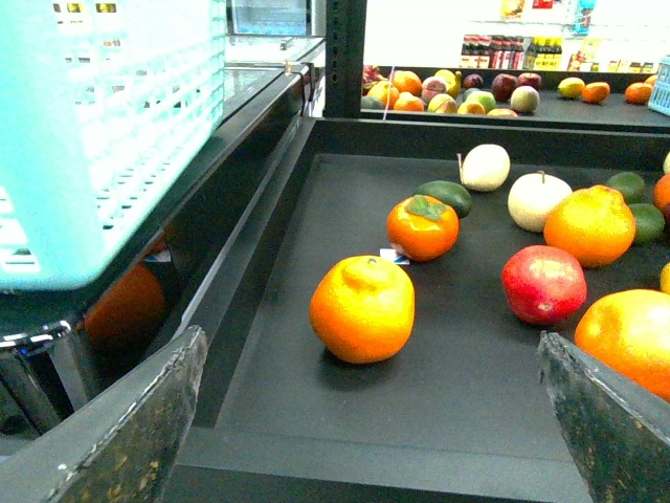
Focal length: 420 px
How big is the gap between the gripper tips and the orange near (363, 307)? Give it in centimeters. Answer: 26.8 cm
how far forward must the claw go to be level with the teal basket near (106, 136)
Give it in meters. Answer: 0.141 m
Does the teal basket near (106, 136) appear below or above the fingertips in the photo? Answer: Above
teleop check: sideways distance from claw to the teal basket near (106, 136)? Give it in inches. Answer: Left by 5.0 in
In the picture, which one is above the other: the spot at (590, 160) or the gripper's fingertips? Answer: The spot at (590, 160)
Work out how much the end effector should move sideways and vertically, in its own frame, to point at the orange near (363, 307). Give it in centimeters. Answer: Right by 1.7 cm / down by 15.3 cm
